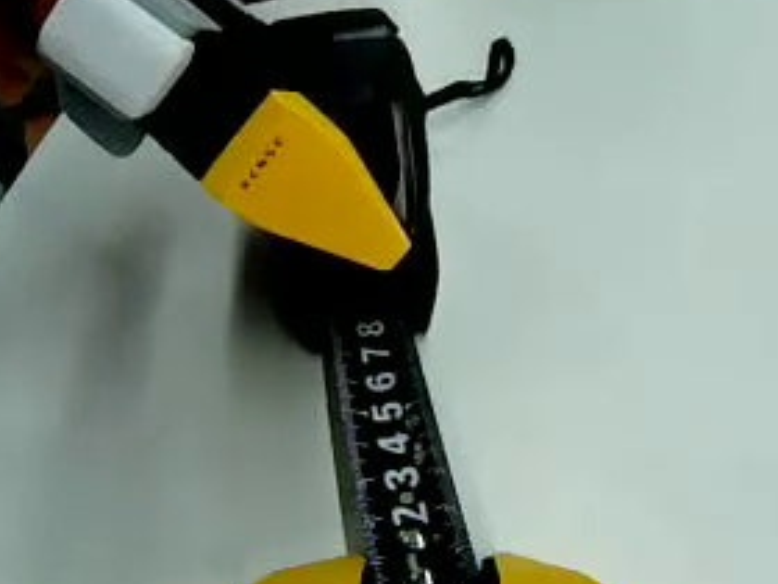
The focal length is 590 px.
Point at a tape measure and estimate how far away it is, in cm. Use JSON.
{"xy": [401, 501], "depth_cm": 11.8}
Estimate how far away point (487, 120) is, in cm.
27.8
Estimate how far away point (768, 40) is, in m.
0.387
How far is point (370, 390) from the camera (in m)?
0.145
